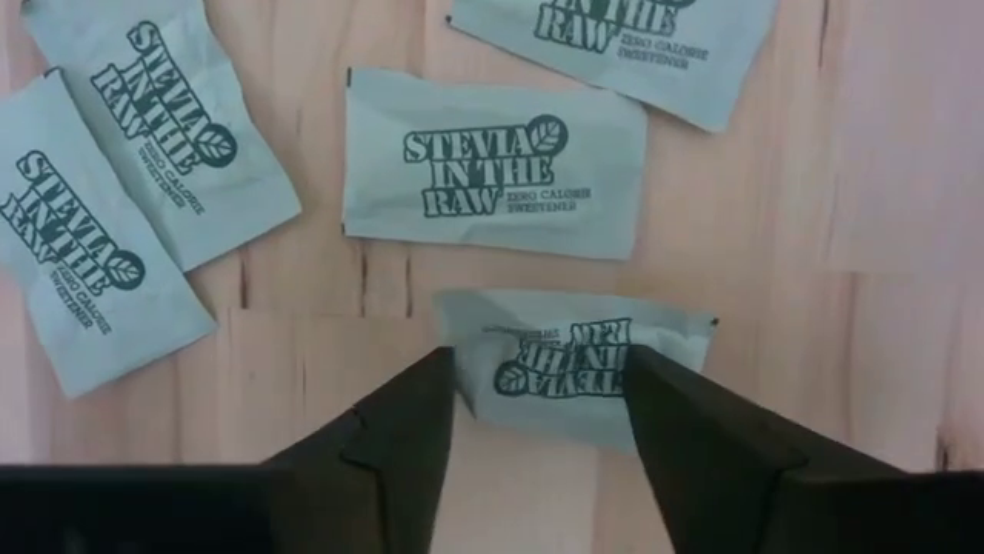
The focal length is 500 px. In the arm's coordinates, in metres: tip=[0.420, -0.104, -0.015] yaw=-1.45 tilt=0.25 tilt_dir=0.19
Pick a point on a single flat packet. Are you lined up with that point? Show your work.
Single flat packet: pixel (478, 330)
Spot straight below the gripper: (541, 363)
Offset right in the image ≈ -0.013 m
Offset up in the image ≈ 0.008 m
Image right, in the arm's axes = (cos(yaw), sin(yaw)) = (cos(-1.45), sin(-1.45)) = (0.121, -0.993)
Image up, in the arm's axes = (-sin(yaw), cos(yaw)) = (0.993, 0.121)
Move = offset right * image right + offset up * image up = -0.013 * (0.121, -0.993) + 0.008 * (0.993, 0.121) = (0.006, 0.014) m
Goal = tip + move = (0.420, -0.104) + (0.006, 0.014) = (0.426, -0.090) m
Distance to move = sqrt(0.006^2 + 0.014^2) = 0.015 m
Lined up (within 0.02 m)? 0.015 < 0.02, so yes
